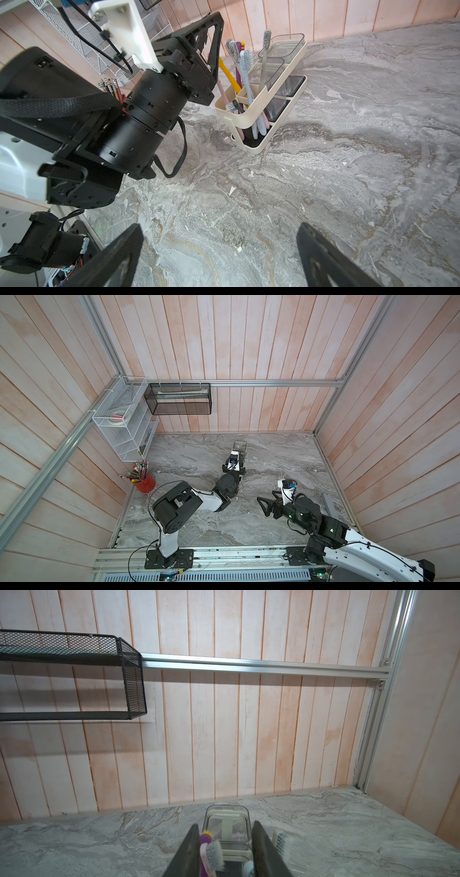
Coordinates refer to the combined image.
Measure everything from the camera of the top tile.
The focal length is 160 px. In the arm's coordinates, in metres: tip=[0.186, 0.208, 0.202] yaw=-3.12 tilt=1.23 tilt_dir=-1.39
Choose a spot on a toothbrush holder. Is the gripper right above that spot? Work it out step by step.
Toothbrush holder: pixel (251, 109)
Going straight down, the gripper lands at: (279, 270)
Gap right in the image ~ 0.017 m, after correcting for the viewing angle (in raw pixels, the point is left of the landing spot)
Gap up in the image ~ 0.199 m
Image right, in the arm's axes = (cos(yaw), sin(yaw)) = (cos(-3.12), sin(-3.12)) = (-1.000, -0.022)
Image up, in the arm's axes = (-sin(yaw), cos(yaw)) = (0.022, -1.000)
Move = gap right * image right + gap up * image up = 0.017 * (-1.000, -0.022) + 0.199 * (0.022, -1.000) = (-0.013, -0.199) m
New position = tip + move = (0.186, 0.208) + (-0.013, -0.199) = (0.173, 0.009) m
Distance to move = sqrt((-0.013)**2 + (-0.199)**2) = 0.199 m
Lined up (within 0.02 m)? 0.199 >= 0.02, so no
